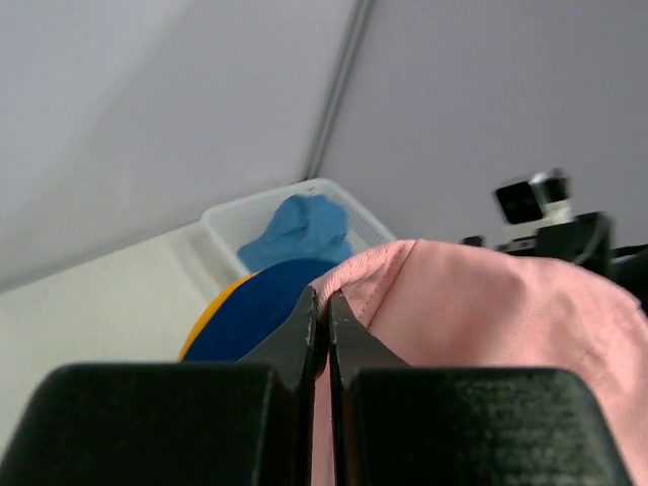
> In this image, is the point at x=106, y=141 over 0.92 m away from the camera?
no
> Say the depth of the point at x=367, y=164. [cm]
105 cm
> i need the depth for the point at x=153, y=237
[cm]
84 cm
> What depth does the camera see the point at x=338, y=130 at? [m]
1.07 m
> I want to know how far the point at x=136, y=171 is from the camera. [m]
0.70 m
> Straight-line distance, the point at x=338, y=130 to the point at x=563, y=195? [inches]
30 in
